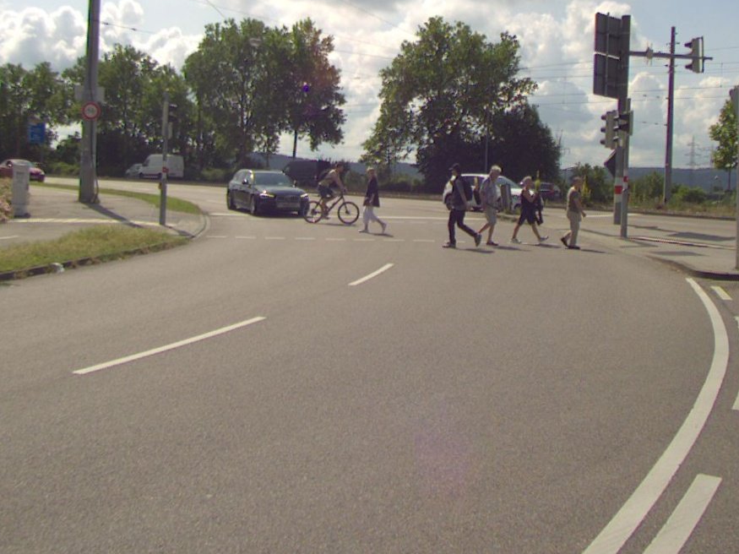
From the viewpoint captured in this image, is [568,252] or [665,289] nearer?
[665,289]

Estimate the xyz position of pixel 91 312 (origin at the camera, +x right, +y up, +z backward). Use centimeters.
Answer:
(-302, -38, -907)

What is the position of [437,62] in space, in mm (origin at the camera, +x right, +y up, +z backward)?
(5555, 16712, -67159)

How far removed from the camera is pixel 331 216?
1026 inches

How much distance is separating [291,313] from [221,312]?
2.61ft

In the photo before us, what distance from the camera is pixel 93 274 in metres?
12.0

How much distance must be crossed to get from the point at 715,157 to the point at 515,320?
54.2 meters

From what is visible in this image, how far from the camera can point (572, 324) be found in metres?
8.88

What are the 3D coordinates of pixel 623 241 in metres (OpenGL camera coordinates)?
(5.93, 0.82, -19.99)

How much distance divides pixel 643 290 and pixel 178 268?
693cm

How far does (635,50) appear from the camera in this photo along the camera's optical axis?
25721 mm

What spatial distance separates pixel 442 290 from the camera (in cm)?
1128

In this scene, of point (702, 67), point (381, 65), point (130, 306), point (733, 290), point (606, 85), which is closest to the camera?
point (130, 306)

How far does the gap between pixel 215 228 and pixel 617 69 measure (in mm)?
13463

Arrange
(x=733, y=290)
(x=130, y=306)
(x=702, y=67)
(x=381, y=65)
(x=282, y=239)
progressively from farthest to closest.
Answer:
(x=381, y=65) → (x=702, y=67) → (x=282, y=239) → (x=733, y=290) → (x=130, y=306)

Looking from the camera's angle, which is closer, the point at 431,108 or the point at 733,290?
the point at 733,290

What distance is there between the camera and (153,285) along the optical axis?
441 inches

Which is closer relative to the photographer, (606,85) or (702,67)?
(606,85)

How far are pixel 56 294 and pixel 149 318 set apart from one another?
2.22m

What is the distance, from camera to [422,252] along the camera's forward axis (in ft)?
53.5

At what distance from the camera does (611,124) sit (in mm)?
25927

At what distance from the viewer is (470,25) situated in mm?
66552

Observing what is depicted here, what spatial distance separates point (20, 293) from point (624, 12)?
20845mm
